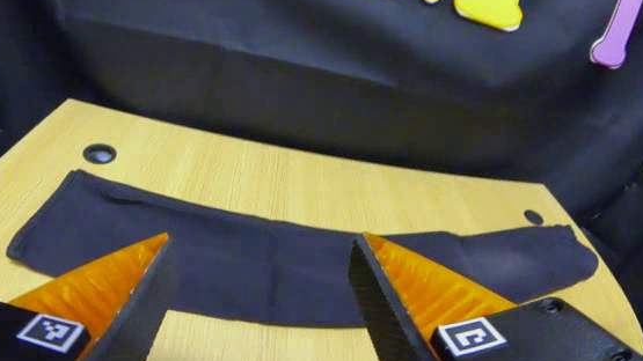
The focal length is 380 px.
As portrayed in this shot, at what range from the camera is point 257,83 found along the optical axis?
625 mm

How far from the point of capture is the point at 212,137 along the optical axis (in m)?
0.661

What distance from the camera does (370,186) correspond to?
2.190 ft

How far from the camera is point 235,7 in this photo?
20.88 inches

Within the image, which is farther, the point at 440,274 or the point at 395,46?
the point at 395,46

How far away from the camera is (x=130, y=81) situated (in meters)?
0.597

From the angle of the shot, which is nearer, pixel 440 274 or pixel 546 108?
pixel 440 274

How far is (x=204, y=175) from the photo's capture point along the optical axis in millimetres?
557

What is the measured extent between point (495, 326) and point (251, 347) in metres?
0.313

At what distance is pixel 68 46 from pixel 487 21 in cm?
79.1

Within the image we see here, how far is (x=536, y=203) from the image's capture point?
785mm

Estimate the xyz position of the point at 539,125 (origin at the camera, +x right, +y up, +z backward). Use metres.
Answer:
(0.503, 0.110, -0.742)

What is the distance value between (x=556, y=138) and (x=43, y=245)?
1.003m

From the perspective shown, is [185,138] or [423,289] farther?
[185,138]

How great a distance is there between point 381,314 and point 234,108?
0.603m

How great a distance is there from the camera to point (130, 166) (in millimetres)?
512

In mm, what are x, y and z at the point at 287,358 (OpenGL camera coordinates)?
(-27, -209, -339)

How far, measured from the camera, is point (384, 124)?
0.704 meters

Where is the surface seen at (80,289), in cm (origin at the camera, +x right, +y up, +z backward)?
(-7.6, -4.7, -10.0)

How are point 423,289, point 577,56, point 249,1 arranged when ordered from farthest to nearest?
point 577,56 → point 249,1 → point 423,289

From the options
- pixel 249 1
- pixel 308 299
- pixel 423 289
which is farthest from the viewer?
pixel 249 1

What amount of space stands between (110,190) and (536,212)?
32.37 inches

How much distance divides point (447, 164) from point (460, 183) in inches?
2.17
